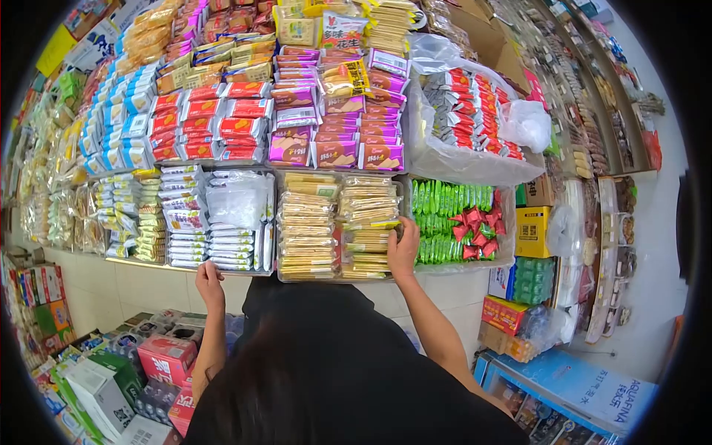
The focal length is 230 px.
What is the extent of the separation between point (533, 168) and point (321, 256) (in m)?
0.65

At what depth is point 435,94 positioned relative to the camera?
54.8 centimetres

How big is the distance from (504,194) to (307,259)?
0.70m

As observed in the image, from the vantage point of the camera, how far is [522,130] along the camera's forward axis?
43.8cm

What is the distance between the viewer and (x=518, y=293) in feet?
4.12

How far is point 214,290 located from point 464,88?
31.99 inches

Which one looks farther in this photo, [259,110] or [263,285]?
[263,285]

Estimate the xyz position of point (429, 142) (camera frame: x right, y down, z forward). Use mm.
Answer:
(168, -174, 418)

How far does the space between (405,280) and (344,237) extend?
0.19 meters

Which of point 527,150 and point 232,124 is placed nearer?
point 232,124

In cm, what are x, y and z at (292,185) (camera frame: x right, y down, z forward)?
(-11.4, -9.0, 46.2)

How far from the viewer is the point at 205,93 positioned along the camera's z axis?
318 millimetres

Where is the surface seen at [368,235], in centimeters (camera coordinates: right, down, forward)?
(5.2, 1.7, 54.5)

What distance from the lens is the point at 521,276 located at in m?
1.26

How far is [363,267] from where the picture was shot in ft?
1.75

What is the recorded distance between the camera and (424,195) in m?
0.57

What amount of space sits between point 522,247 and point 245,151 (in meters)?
1.71

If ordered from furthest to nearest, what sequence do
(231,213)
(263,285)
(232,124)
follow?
(263,285)
(231,213)
(232,124)

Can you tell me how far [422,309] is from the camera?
41.9 cm

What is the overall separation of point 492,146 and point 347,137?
417 mm

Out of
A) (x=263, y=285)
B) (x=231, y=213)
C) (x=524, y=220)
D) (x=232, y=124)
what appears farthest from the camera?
(x=524, y=220)

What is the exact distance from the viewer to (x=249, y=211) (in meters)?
0.45

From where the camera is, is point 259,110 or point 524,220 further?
point 524,220
